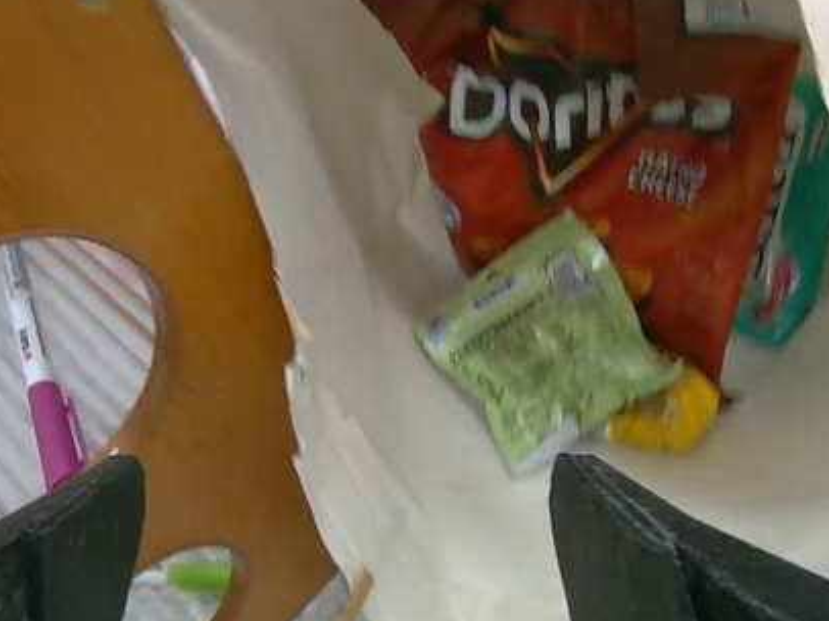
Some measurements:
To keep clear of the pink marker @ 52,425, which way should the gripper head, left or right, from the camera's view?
right

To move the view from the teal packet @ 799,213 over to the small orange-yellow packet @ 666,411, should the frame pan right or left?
left

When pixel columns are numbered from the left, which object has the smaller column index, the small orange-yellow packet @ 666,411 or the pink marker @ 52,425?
the pink marker

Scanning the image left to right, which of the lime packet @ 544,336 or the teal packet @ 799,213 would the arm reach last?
the teal packet

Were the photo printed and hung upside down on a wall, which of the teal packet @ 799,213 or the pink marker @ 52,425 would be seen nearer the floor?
the teal packet

